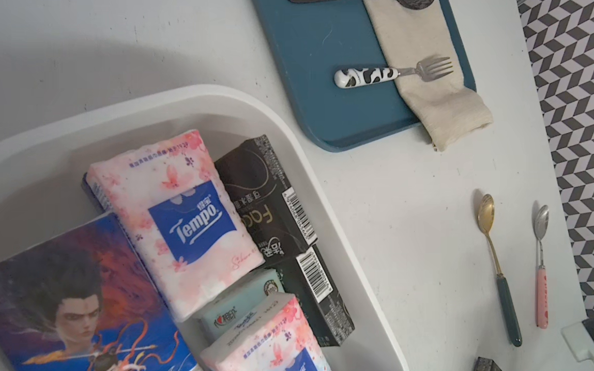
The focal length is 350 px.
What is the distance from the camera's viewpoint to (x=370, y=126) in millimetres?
339

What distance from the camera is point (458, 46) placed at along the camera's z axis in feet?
1.446

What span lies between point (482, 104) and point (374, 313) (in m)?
0.303

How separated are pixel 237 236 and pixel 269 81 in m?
0.151

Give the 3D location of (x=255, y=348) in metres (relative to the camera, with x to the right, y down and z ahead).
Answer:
(-0.020, 0.076, 0.172)

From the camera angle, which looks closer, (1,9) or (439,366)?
(1,9)

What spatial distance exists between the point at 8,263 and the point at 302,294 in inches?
5.69

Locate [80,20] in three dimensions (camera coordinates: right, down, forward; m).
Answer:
(-0.127, -0.091, 0.214)

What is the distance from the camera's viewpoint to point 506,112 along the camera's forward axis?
20.66 inches

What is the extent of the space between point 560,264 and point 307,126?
0.519 metres

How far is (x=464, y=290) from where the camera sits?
1.258 feet

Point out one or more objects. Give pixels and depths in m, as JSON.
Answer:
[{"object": "pocket tissues", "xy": [177, 217], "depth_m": 0.165}, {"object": "pink-handled spoon", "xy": [541, 270], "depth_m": 0.491}, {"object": "gold spoon", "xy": [500, 270], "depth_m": 0.419}]

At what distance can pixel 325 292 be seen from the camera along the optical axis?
0.217m

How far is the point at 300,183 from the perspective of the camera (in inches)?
8.54

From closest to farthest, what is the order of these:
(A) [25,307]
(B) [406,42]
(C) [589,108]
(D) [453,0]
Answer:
(A) [25,307]
(B) [406,42]
(D) [453,0]
(C) [589,108]

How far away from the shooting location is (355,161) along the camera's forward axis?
32.7cm

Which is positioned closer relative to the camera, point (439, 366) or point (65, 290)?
point (65, 290)

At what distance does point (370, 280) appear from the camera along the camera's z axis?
1.011ft
